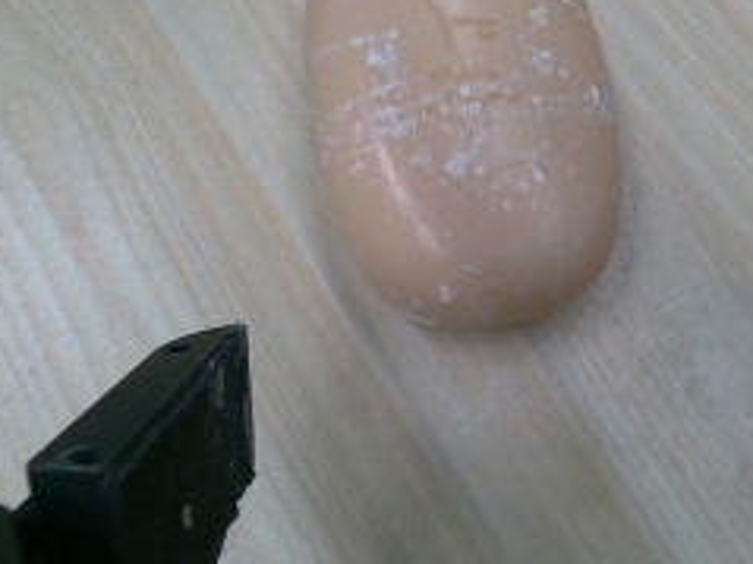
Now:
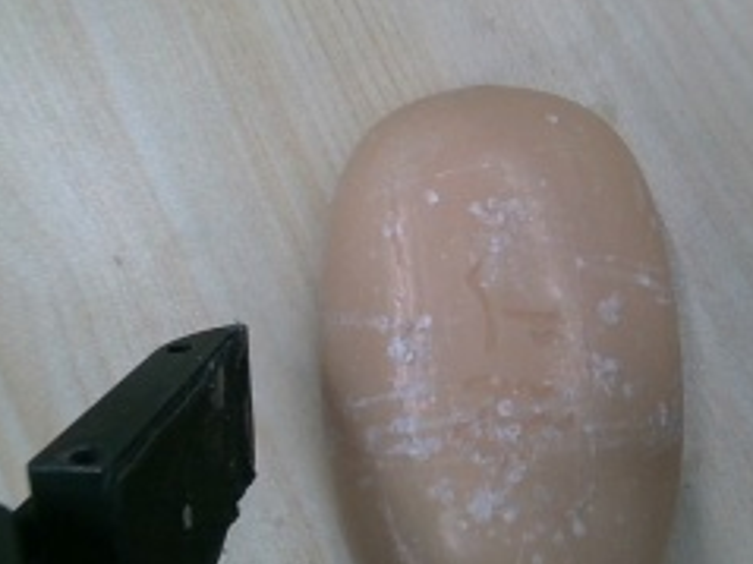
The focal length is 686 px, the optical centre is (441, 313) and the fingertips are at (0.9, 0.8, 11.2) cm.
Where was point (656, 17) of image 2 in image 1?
out of view
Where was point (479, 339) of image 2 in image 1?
[438, 41]
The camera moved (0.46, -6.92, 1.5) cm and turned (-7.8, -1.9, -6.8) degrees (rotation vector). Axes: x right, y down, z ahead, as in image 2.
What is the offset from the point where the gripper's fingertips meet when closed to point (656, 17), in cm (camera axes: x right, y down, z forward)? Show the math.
Match in image 1: out of view, so can't triangulate
Depth by eye ≈ 13.2 cm
Right of the camera = (x − centre x) × depth / focal length = (656 − 441) × 13.2 / 686 = 4.1 cm
Down from the camera = (y − centre y) × depth / focal length = (17 − 313) × 13.2 / 686 = -5.7 cm
Offset = (right, down, depth) − fingertips = (4.1, -5.7, 13.2) − (0.9, 0.8, 11.2) = (3.2, -6.5, 2.0) cm
Between the fingers? no
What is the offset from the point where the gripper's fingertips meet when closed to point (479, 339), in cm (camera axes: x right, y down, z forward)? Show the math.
Match in image 1: (438, 41)
Lens distortion: small
With the camera's turn undone = (438, 41) rotated by (7.8, 1.9, 6.8) degrees = (502, -71)
Parallax in y = -71 − 339 = -410 px
Pixels from centre = -71 − 313 = -384 px
Depth = (focal length × move down − pixels from centre × move ahead) / parallax = (686 × (-6.92) − (-384) × 1.5) / (-410) = (-4747.12 − (-576)) / (-410) = -4171.12 / (-410) = 10.2 cm
Right of the camera = (x − centre x) × depth / focal length = (479 − 441) × 10.2 / 686 = 0.6 cm
Down from the camera = (y − centre y) × depth / focal length = (339 − 313) × 10.2 / 686 = 0.4 cm
Offset = (right, down, depth) − fingertips = (0.6, 0.4, 10.2) − (0.9, 0.8, 11.2) = (-0.3, -0.4, -1.0) cm
Between the fingers? yes
